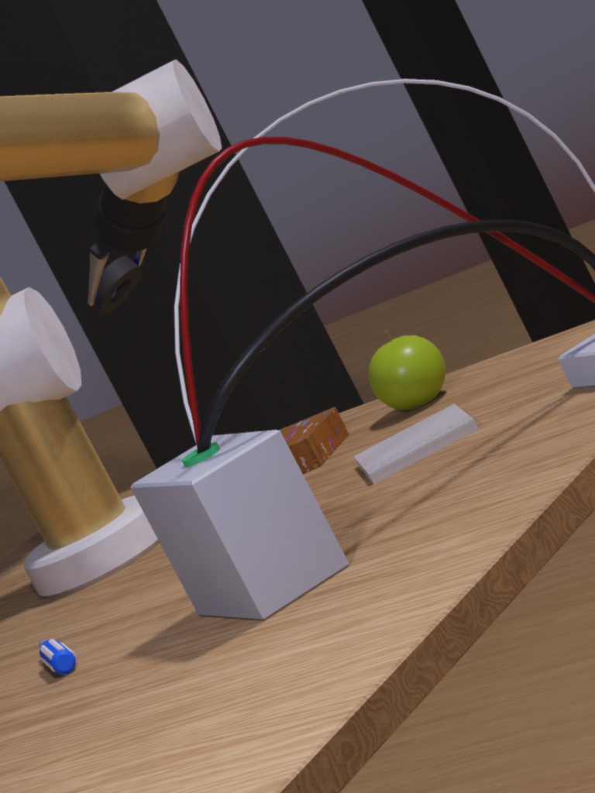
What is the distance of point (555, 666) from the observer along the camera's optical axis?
142.36 inches

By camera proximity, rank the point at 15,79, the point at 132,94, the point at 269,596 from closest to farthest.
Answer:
the point at 269,596 < the point at 132,94 < the point at 15,79

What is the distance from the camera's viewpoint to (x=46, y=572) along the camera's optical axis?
7.346 feet

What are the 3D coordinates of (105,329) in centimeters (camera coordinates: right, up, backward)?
(-36.9, 12.9, -500.3)

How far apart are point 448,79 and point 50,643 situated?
2506mm

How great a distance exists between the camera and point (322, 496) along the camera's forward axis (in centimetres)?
211.2

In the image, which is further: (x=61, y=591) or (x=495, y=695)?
(x=495, y=695)

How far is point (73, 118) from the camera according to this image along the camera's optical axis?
237.8cm

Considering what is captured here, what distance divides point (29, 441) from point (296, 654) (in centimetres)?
59.9

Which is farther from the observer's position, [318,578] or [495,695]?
[495,695]

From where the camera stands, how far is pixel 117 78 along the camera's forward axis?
485.2 centimetres

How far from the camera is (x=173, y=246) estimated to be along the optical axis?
4846 millimetres

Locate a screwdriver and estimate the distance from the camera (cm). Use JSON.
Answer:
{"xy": [57, 656], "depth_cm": 195.1}

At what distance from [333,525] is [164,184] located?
0.66 metres

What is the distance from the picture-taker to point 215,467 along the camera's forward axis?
71.22 inches

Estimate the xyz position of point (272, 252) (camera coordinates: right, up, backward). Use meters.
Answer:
(-0.049, 0.282, -5.070)

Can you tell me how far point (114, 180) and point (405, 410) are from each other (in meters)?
0.42

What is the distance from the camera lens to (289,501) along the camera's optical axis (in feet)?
6.00
